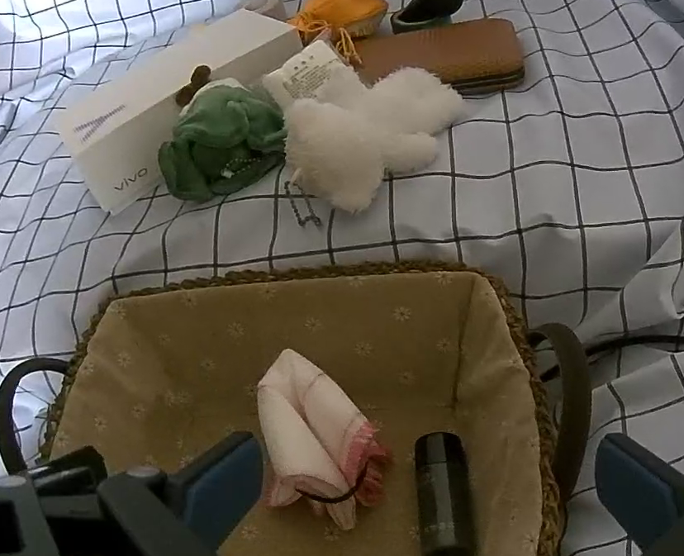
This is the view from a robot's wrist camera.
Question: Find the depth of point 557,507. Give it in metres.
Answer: 0.211 metres.

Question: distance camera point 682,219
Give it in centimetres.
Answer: 25.8 centimetres.

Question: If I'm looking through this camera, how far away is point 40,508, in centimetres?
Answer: 7.6 centimetres.

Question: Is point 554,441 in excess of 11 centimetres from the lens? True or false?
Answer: True.

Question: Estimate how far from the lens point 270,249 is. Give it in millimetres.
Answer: 335 millimetres.

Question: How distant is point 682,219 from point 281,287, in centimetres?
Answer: 20.6 centimetres.

